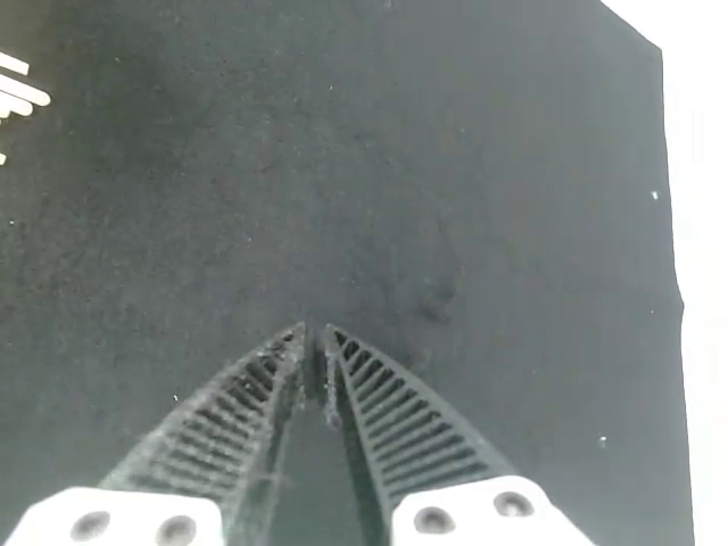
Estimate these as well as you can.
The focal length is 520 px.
- For pixel (x=113, y=164) and pixel (x=654, y=50), whose distance to the camera is larger?
= pixel (x=654, y=50)
- From where this photo was taken, how far away is pixel (x=688, y=340), in centimeters? Leave out the unit.
= 44.2
- How far do you reckon pixel (x=497, y=229) is from pixel (x=688, y=340), in centimeters? Leave out the unit.
= 23.1
- Tell me the distance from the camera to pixel (x=676, y=84). Use centimeters. Leave out the unit.
= 52.6
- How far back from the lens is pixel (x=451, y=357), in centimeters? Leave out the unit.
= 30.1
- If you measured straight from pixel (x=654, y=50) to pixel (x=676, y=84) with a ruler, what would you get, in centimeters? Leave out the unit.
= 4.2
- Find the real distance, not the image one, between pixel (x=451, y=357) and pixel (x=501, y=257). Use centimeters. Leave out the unit.
= 8.1
